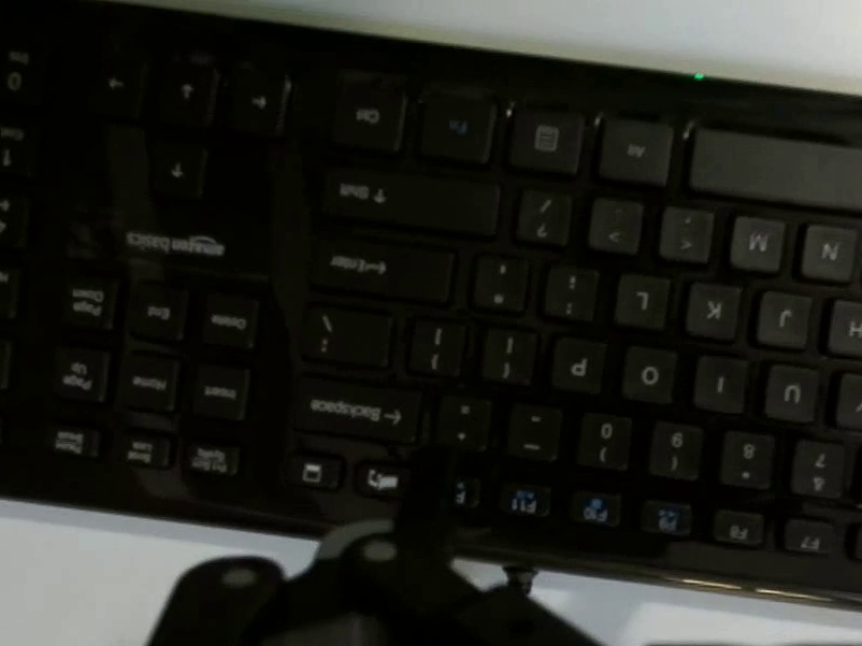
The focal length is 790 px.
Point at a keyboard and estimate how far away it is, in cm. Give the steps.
Position in the image: (238, 254)
Endpoints: (474, 556), (534, 58)
Span in the image = sqrt((534 - 474)^2 + (556 - 58)^2) = 502 px
Real span: about 13.4 cm
Distance = focal length * real span / span in the image = 790 * 13.4 / 502 = 21.1 cm
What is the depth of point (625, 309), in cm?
20.7
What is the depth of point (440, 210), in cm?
20.8
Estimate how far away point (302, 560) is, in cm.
22.7
